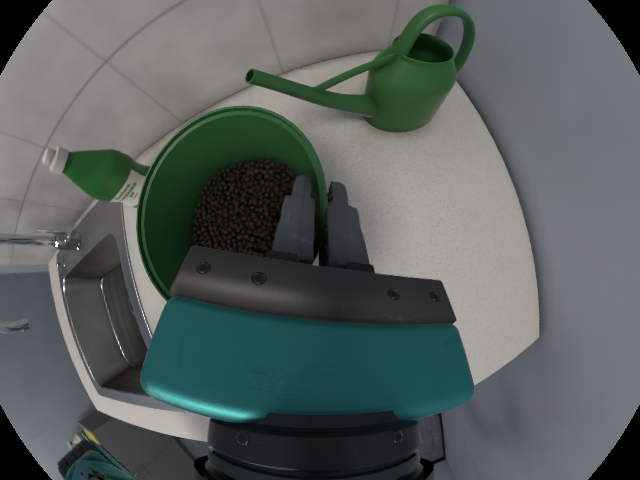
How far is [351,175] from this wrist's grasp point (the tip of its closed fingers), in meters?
0.143

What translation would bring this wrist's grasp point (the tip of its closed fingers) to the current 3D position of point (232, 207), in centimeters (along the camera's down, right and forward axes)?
(0.0, -8.1, 4.1)

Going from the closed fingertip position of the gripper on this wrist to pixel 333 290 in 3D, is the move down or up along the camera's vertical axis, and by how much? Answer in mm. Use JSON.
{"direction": "down", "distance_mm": 46}

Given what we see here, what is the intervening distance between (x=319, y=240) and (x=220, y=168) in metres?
0.144

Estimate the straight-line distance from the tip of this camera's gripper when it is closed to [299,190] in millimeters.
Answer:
29

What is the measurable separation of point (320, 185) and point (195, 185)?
0.450ft

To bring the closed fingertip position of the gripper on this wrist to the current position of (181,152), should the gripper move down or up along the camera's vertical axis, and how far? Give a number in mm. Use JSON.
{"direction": "up", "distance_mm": 42}

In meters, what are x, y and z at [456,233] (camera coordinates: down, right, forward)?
(-0.009, 0.190, 0.261)

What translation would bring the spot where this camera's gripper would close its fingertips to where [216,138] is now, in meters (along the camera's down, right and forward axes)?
(-0.054, -0.085, 0.004)

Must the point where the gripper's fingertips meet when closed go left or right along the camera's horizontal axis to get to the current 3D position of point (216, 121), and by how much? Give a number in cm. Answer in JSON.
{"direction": "left", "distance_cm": 7.7}

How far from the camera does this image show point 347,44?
254 millimetres

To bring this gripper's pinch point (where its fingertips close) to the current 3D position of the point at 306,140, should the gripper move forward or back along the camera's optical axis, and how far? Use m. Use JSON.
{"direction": "back", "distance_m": 0.030}

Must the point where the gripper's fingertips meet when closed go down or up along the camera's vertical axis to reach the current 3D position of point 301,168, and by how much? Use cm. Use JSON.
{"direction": "up", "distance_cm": 2.7}

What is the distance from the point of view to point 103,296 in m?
0.497

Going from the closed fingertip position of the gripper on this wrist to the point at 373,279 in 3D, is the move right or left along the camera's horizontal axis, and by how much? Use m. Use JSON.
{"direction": "right", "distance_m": 0.020}

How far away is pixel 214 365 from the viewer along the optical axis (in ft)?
0.129

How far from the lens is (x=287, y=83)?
0.479 ft

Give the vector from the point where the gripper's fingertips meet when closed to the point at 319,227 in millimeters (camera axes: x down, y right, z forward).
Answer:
(24, 1, -27)

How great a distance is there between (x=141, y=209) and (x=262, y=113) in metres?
0.122

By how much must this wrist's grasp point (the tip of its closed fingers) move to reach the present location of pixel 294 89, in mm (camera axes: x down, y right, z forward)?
(-98, -20, 4)
